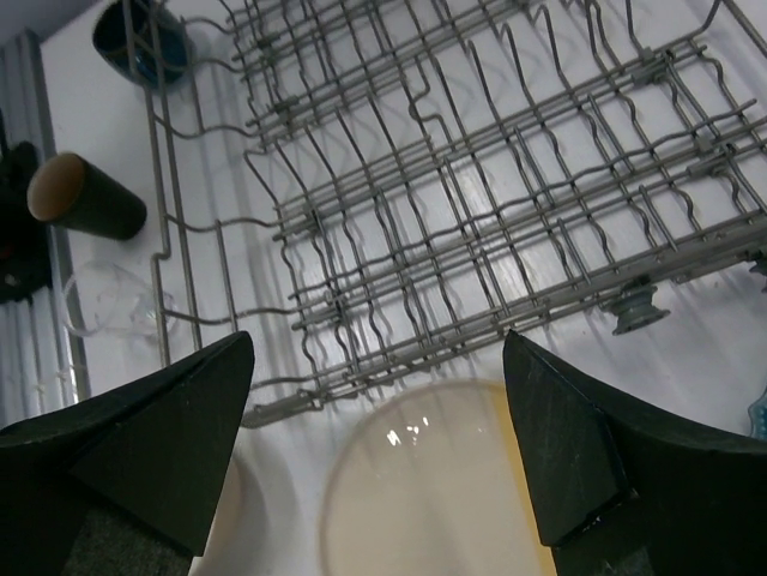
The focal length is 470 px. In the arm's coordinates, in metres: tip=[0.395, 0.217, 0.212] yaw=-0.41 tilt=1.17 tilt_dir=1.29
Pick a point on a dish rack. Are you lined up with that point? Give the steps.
Dish rack: at (390, 227)
Spot straight below the gripper: (470, 384)
Offset right in the picture ~ -0.062 m
Offset up in the picture ~ 0.127 m
Picture right, in the arm's axes = (cos(yaw), sin(yaw)) = (cos(-0.41), sin(-0.41)) = (0.917, -0.399)
Picture up, in the arm's axes = (-sin(yaw), cos(yaw)) = (0.399, 0.917)
Move = offset right * picture right + offset up * picture up = -0.062 * (0.917, -0.399) + 0.127 * (0.399, 0.917) = (-0.006, 0.141) m
Goal = tip + move = (0.395, 0.217) + (-0.006, 0.141) = (0.389, 0.358) m
Length of the move = sqrt((-0.006)**2 + 0.141**2) = 0.141 m
Lined up (within 0.02 m)? 0.141 >= 0.02, so no
